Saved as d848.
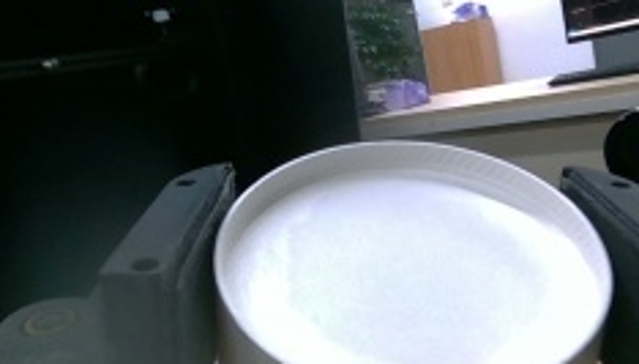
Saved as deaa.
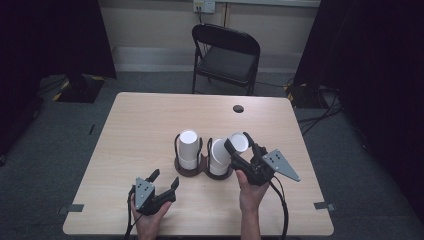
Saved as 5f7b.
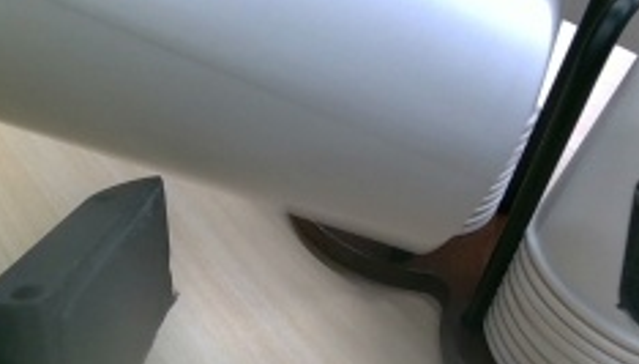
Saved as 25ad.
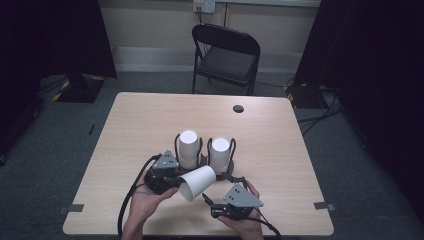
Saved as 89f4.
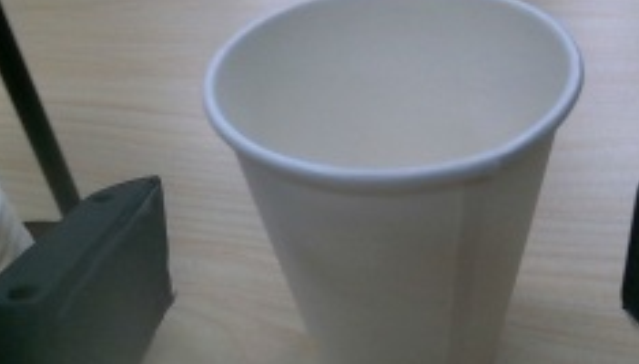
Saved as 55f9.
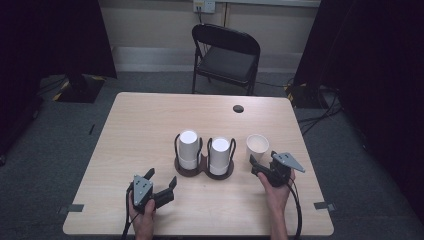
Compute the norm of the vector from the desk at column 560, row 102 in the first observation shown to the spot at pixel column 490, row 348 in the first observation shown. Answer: 1.58 m.
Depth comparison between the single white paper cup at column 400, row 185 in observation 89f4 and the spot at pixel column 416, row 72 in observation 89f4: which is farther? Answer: The spot at pixel column 416, row 72 in observation 89f4.
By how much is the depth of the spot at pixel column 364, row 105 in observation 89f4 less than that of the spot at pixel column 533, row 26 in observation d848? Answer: 4.34 m.
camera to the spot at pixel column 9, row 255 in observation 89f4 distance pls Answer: 0.15 m.
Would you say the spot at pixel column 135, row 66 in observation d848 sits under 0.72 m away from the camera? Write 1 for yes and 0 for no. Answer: 0
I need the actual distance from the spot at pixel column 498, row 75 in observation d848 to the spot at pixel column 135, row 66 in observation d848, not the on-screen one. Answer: 3.78 m.
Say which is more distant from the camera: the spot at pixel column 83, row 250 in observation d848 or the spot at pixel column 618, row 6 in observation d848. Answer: The spot at pixel column 618, row 6 in observation d848.
